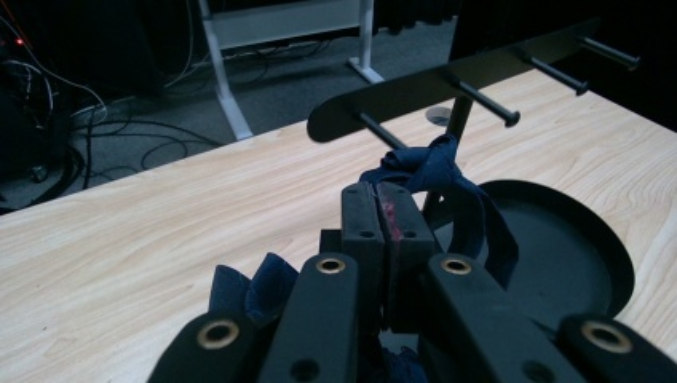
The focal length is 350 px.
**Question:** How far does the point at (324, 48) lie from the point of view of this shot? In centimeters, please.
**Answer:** 206.1 cm.

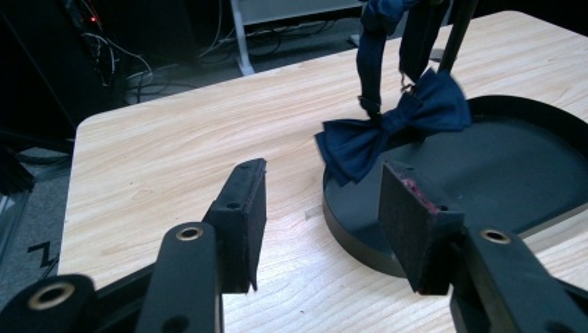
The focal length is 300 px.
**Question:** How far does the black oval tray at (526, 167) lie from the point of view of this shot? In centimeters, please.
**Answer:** 31.5 cm.

